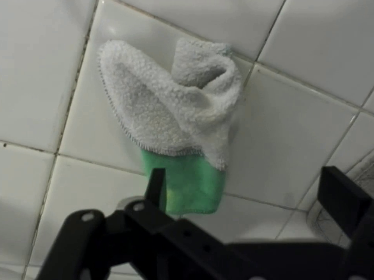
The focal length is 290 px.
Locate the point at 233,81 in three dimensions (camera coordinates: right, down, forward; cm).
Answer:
(3.1, -3.9, 19.0)

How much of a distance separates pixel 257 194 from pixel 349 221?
0.440ft

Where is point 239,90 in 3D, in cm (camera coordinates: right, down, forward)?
(3.5, -3.3, 19.2)

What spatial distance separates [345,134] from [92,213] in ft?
0.755

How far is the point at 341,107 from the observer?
239 mm

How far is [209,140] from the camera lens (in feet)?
0.652

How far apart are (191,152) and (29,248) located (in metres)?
0.156

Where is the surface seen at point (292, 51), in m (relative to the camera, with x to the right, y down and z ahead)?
(0.077, -0.065, 0.208)

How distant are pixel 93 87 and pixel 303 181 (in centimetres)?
20.2

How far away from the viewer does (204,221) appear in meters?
0.264

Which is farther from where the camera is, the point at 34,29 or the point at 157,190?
the point at 34,29

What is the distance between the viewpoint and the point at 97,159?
21.3 cm

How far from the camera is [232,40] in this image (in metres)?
0.196

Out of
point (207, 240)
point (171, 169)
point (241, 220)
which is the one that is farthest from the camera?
point (241, 220)

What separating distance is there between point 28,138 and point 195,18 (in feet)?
0.451

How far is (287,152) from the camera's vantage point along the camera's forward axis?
0.248 meters

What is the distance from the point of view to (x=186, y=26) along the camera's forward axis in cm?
18.6

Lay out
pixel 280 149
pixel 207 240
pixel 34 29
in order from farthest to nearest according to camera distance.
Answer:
pixel 280 149 > pixel 34 29 > pixel 207 240

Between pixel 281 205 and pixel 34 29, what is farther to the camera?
pixel 281 205

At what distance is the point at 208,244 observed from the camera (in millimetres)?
86

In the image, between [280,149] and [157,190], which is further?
[280,149]

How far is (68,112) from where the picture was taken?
19.4 cm

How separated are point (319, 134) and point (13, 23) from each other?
0.238 m
